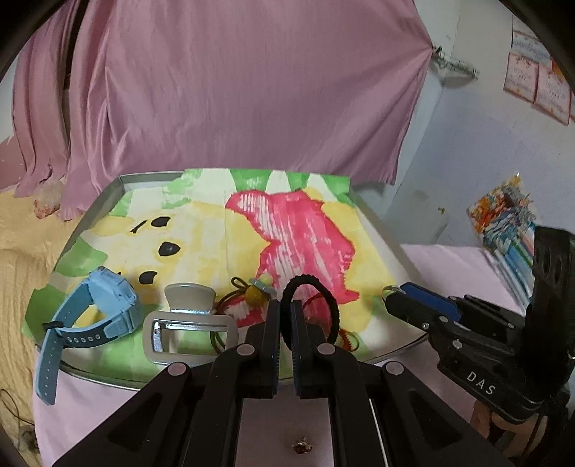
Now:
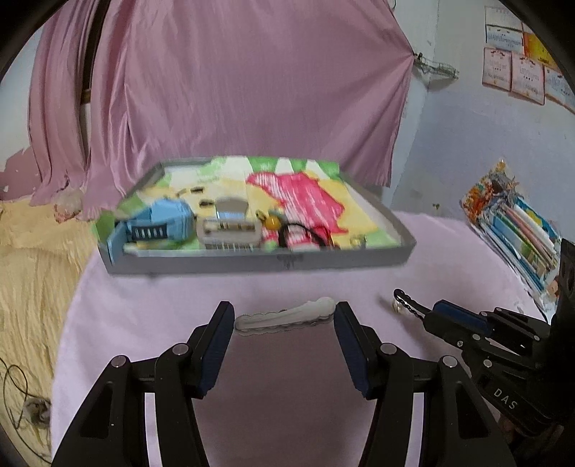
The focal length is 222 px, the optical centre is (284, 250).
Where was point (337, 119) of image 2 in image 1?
[343, 110]
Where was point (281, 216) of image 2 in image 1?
[267, 286]
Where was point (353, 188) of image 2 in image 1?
[365, 216]
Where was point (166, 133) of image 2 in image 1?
[149, 121]
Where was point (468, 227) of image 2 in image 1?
[484, 258]
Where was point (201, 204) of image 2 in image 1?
[162, 249]
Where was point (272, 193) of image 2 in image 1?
[259, 226]
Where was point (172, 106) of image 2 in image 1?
[156, 90]
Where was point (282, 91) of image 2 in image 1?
[283, 76]
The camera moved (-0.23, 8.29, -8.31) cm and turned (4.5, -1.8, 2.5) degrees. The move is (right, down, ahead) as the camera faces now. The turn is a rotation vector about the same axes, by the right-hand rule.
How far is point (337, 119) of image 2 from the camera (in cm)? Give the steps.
Match in image 1: (343, 110)
Lens distortion: too large to triangulate
Depth by eye ≈ 90.8 cm
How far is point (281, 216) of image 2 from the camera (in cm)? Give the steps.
Match in image 1: (267, 286)
Lens distortion: small
Without the rotation = (267, 286) rotated by (-4.5, 1.8, -2.5) degrees = (276, 305)
Parallax in y = 305 − 216 = 89 px
Pixels from centre = 305 − 250 = 55 px
Depth = (focal length × move down − pixels from centre × move ahead) ÷ parallax = (222 × 8.29 − 55 × (-8.31)) ÷ 89 = (1840.38 − (-457.05)) ÷ 89 = 2297.43 ÷ 89 = 25.8 cm
